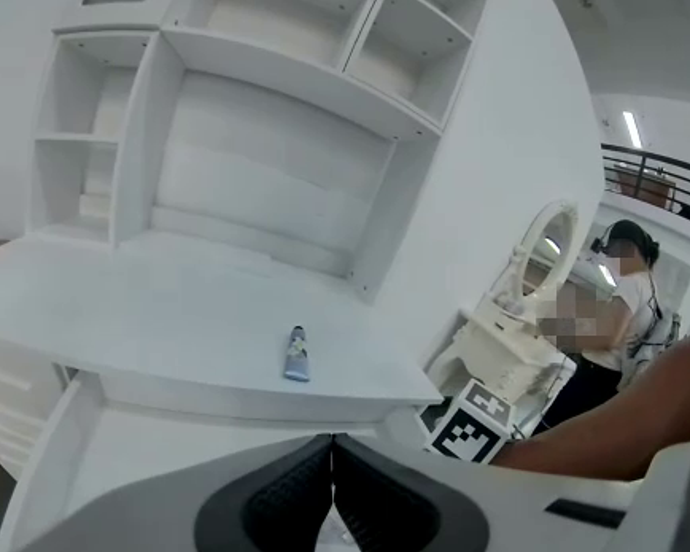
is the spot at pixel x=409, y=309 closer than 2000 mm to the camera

yes

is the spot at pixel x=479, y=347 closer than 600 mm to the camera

no

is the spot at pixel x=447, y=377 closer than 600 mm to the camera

no

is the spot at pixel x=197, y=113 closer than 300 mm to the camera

no

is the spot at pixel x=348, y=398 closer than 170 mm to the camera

no

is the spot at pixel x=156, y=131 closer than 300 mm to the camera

no

